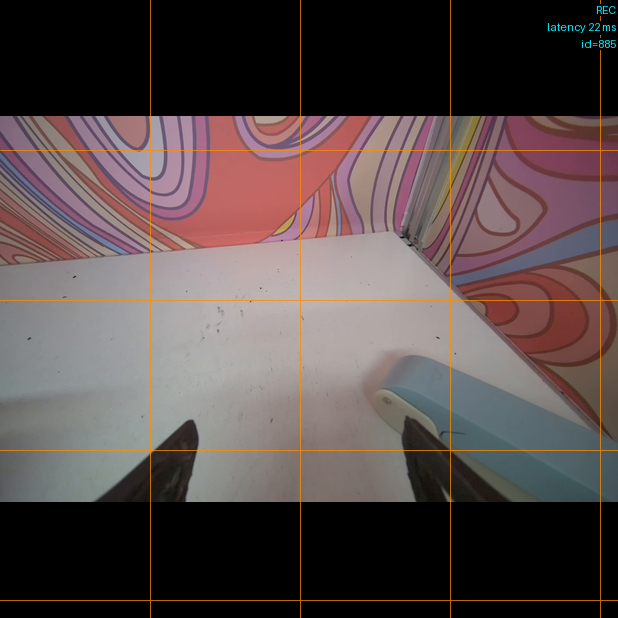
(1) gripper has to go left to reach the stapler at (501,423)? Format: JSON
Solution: {"value": false}
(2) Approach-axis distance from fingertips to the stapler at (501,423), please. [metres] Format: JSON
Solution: {"value_m": 0.017}
